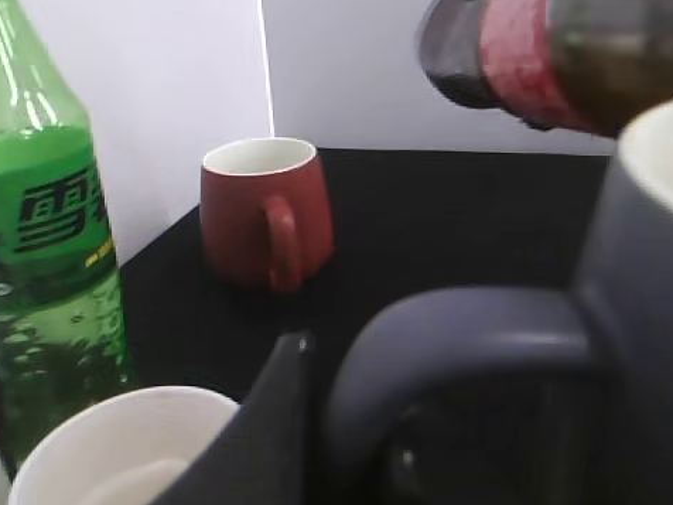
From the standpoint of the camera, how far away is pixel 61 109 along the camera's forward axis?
10.72 inches

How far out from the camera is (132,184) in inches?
19.97

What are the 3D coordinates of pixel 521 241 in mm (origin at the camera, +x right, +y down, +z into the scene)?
(129, -8, 491)

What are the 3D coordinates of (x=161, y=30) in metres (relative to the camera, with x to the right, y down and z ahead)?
(-0.134, -0.170, 0.521)

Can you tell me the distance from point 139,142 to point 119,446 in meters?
0.32

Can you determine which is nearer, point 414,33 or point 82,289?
point 82,289

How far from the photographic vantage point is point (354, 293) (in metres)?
0.44

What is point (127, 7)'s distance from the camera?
1.581 ft

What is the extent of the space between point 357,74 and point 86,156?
16.75 inches

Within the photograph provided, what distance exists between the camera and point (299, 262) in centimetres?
42.9

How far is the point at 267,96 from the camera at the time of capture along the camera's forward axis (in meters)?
0.69

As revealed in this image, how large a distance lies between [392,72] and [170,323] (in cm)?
35.1

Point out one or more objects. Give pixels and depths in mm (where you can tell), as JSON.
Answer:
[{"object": "handle", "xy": [461, 352]}, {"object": "dark red mug", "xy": [266, 214], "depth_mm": 419}]

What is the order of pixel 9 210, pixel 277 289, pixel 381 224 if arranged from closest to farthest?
pixel 9 210, pixel 277 289, pixel 381 224

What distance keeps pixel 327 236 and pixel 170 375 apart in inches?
5.65

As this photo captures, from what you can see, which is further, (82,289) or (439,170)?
(439,170)

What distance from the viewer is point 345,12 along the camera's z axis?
642mm

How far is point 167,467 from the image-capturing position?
9.56 inches
